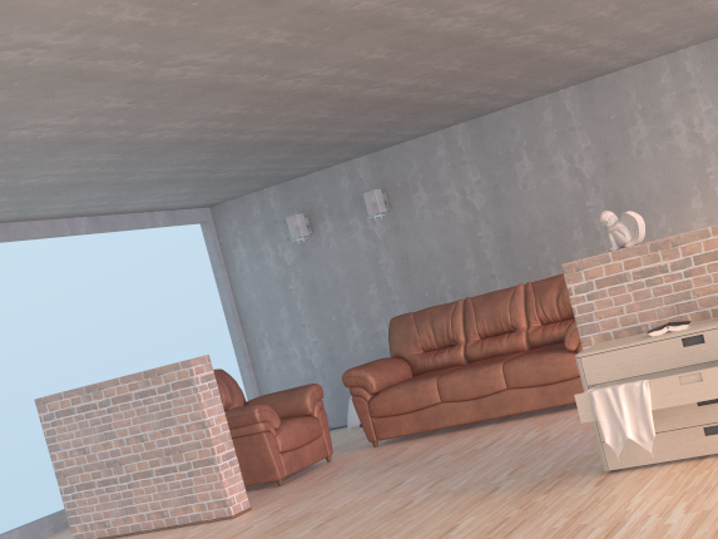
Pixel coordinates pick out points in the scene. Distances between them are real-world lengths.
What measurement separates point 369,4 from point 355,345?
578 centimetres

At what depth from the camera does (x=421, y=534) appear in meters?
5.13

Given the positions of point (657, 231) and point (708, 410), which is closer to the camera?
point (708, 410)

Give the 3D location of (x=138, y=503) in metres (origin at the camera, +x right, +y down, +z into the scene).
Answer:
(-1.48, 1.57, 7.46)

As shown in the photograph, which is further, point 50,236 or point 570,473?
point 50,236

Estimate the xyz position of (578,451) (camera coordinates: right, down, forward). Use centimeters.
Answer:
(124, 103, 619)

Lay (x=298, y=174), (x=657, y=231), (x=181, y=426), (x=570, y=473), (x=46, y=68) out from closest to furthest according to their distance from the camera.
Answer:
(x=46, y=68)
(x=570, y=473)
(x=181, y=426)
(x=657, y=231)
(x=298, y=174)

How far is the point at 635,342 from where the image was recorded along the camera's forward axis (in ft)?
17.2

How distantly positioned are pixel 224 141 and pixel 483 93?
2094 millimetres

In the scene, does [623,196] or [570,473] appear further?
[623,196]

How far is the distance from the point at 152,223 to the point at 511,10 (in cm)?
534

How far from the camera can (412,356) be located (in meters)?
9.25

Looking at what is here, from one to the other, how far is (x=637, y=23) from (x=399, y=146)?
3.29 metres

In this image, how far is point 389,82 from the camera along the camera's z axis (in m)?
7.32

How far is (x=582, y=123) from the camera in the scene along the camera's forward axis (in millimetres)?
9467

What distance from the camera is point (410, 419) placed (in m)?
8.56

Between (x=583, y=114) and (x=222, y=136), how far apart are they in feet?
11.0

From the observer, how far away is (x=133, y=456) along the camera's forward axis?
7.44 meters

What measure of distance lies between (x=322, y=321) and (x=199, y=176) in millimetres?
2304

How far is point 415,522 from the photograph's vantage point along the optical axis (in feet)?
17.9

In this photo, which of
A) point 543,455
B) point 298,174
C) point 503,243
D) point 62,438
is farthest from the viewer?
point 298,174

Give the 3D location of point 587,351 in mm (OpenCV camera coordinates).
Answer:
(1125, 404, 5417)

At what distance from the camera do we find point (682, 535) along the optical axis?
394 cm
